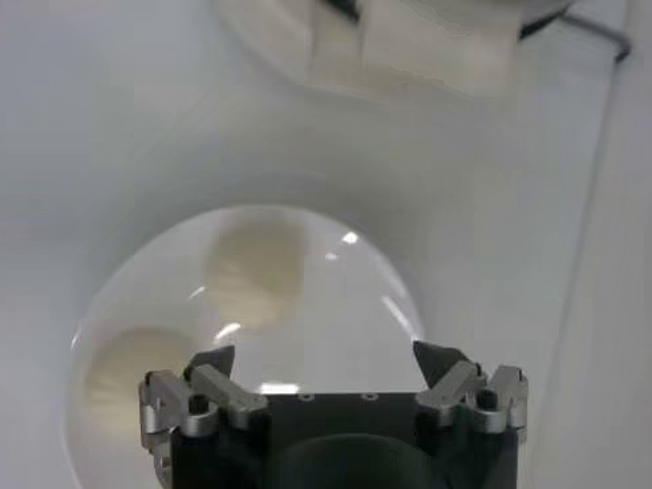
What's the length of the vector from the point at (233, 173) to the point at (583, 338)?
1: 85.8 centimeters 2: 170.8 centimeters 3: 43.1 centimeters
3: 43.1 centimeters

Does the point at (199, 168) fall at a range of less than 55 centimeters from the camera?
1: Yes 2: No
1: Yes

Estimate the distance that separates the point at (648, 35) and the point at (400, 298).
1: 42.2 centimeters 2: 28.9 centimeters
1: 42.2 centimeters

Guess how far the point at (648, 35) is from the lens.
1: 50.8 centimeters 2: 92.6 centimeters
1: 50.8 centimeters

